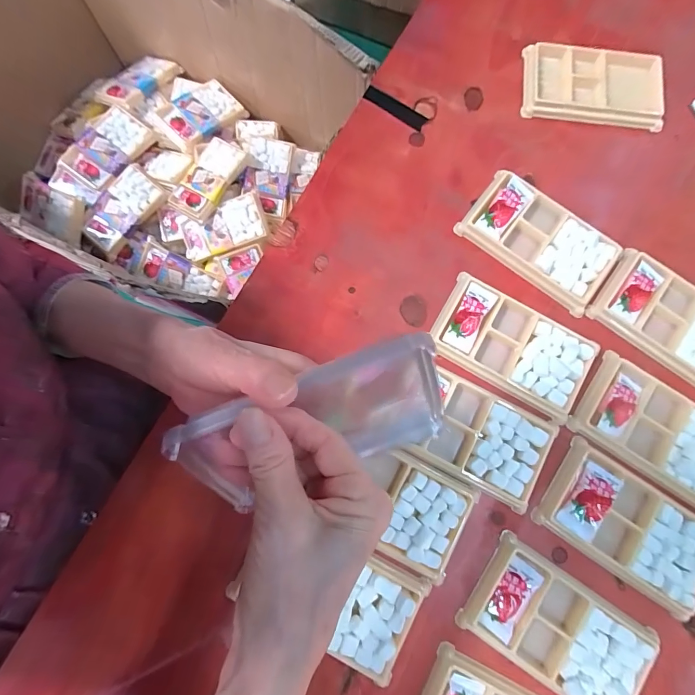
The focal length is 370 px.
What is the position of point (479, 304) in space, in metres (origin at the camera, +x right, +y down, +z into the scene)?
(0.115, -0.036, 0.320)

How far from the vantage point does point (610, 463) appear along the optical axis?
295mm

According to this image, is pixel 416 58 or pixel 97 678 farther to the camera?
pixel 416 58

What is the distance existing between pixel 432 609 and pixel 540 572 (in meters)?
0.09

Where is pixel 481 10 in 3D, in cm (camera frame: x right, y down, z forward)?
(14.7, -36.5, 42.1)

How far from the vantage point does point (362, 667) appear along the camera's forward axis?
258 mm

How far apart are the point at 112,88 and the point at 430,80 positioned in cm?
54.9

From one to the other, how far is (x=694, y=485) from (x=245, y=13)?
0.74 meters

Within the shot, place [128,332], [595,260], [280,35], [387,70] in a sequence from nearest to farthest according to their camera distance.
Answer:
1. [128,332]
2. [595,260]
3. [387,70]
4. [280,35]

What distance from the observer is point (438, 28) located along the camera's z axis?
395mm

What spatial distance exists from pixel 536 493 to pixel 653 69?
1.438 ft

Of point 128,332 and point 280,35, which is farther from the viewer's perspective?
point 280,35

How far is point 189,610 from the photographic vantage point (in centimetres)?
27.2

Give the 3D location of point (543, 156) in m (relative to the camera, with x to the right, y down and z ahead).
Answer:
(0.194, -0.187, 0.371)

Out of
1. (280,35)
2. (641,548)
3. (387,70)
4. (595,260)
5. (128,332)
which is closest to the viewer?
(128,332)

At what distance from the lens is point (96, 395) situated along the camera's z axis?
352mm

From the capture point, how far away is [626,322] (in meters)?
0.32

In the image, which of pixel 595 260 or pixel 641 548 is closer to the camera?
pixel 641 548

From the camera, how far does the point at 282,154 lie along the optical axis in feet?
2.05

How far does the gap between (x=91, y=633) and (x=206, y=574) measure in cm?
9.0

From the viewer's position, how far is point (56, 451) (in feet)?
0.92

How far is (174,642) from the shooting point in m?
0.27

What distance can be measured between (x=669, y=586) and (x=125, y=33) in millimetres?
1016
